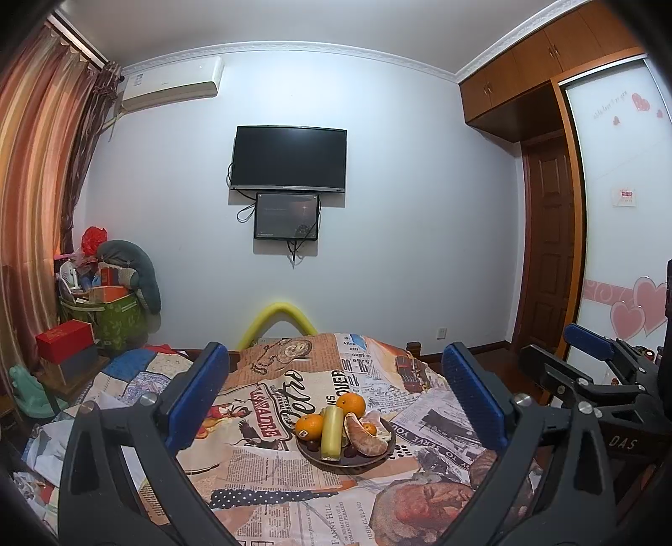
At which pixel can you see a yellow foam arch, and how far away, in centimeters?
(281,309), 163.9 centimeters

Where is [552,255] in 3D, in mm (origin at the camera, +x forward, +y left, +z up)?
(1598, -1798, 128)

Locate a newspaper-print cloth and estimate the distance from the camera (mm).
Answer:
(273,475), 321 mm

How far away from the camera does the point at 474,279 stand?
1957 millimetres

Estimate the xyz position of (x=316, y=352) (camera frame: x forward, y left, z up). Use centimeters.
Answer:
(81.8, 6.8, -26.7)

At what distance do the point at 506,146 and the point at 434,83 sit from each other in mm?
924

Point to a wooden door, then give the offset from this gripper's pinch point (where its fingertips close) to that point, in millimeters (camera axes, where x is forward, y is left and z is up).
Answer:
(550, 252), offset (1484, -1799, 192)

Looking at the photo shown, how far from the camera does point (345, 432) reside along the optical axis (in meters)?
0.422

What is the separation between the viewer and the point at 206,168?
57.67 inches

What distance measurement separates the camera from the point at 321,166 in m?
1.537

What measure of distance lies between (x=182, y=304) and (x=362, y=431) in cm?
158.1

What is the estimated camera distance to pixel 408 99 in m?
1.653

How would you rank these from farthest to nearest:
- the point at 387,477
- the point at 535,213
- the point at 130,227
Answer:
the point at 535,213 → the point at 130,227 → the point at 387,477

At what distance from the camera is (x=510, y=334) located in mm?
2076

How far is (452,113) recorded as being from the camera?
1735 mm

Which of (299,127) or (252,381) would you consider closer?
(252,381)

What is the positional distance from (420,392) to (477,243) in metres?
1.690

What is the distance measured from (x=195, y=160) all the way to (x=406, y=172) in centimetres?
148.3

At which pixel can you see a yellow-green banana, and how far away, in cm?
(331, 433), 39.3 cm

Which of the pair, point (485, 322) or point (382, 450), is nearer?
point (382, 450)

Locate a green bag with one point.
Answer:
(109, 319)

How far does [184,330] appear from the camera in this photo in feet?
5.104
